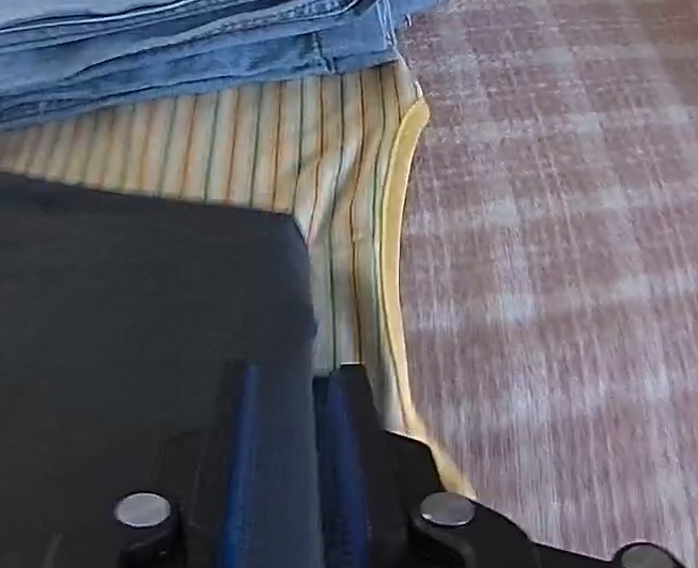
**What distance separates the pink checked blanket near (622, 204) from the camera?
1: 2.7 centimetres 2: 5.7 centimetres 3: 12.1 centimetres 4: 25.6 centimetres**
4

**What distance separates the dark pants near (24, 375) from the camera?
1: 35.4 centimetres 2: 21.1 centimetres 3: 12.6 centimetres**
2

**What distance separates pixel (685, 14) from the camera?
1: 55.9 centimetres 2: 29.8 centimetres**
2

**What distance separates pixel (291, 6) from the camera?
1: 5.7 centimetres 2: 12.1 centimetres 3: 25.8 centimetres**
3

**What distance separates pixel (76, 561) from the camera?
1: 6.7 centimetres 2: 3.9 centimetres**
1

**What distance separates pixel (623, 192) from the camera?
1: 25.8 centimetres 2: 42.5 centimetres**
1

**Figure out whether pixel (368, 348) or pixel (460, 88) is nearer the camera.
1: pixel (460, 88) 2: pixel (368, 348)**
2

